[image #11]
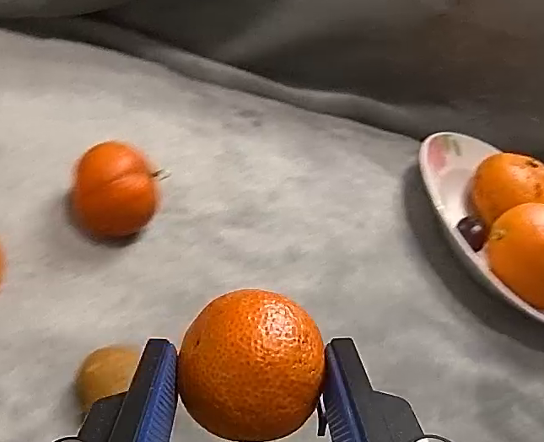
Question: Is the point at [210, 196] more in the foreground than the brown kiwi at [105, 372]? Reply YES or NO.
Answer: NO

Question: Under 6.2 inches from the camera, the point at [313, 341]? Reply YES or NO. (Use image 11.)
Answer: YES

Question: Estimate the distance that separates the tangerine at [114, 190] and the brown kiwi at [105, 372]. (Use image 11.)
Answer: Approximately 3.0 inches

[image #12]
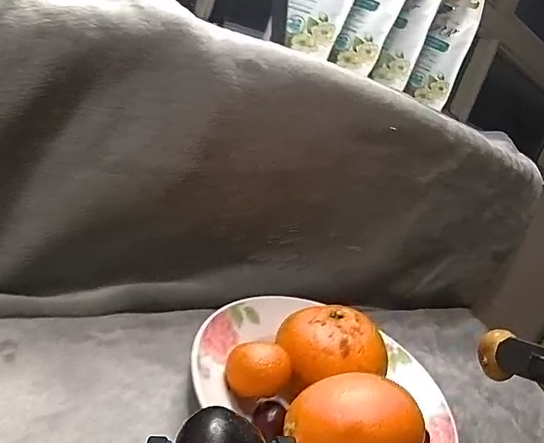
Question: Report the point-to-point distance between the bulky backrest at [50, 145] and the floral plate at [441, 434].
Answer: Approximately 11.9 inches

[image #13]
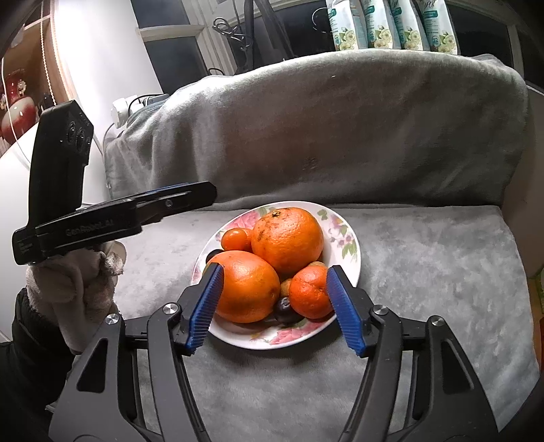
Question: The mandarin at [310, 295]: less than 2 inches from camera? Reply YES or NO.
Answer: NO

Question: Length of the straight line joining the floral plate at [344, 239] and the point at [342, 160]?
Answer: Approximately 4.0 inches

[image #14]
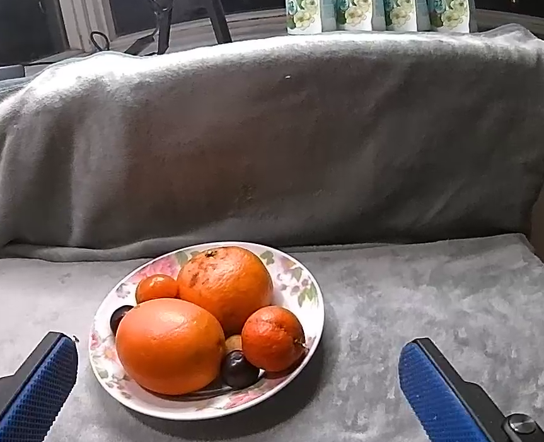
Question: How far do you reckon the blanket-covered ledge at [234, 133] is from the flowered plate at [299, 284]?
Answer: Approximately 5.6 inches

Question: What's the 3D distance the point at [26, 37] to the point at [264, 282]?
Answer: Approximately 38.7 inches

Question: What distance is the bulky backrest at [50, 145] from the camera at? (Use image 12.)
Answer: Approximately 9.8 inches

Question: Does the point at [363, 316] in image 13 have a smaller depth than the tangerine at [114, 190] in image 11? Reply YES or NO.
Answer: YES

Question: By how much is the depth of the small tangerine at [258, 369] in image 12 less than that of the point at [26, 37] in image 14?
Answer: 21.9 inches

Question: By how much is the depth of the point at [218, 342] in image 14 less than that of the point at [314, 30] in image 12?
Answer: 10.0 inches

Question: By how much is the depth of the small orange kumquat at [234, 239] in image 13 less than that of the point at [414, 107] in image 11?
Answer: 8.4 inches

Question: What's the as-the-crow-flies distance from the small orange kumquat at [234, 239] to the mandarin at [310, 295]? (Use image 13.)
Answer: Approximately 4.0 inches

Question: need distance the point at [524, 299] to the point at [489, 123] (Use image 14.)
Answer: Approximately 6.2 inches

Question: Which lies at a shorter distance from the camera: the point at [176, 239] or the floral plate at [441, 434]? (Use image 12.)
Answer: The floral plate at [441, 434]

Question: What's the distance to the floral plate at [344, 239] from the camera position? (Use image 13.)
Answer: Approximately 8.0 inches

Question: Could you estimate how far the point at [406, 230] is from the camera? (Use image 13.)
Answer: Approximately 8.3 inches

